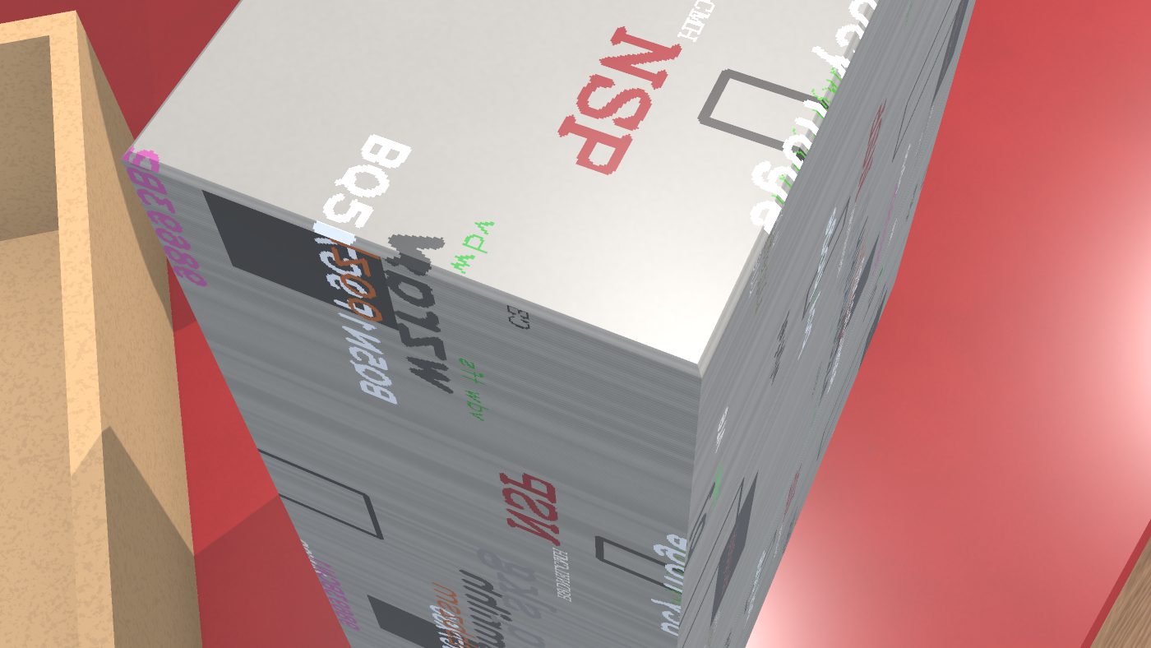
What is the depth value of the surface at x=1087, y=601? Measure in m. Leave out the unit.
0.347
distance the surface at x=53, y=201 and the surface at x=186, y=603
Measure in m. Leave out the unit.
0.122
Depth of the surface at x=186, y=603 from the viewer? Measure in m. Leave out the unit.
0.339
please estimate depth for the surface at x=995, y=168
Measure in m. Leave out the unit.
0.411
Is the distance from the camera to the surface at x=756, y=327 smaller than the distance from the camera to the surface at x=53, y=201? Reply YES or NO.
YES.
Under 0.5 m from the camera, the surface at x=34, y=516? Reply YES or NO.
YES.
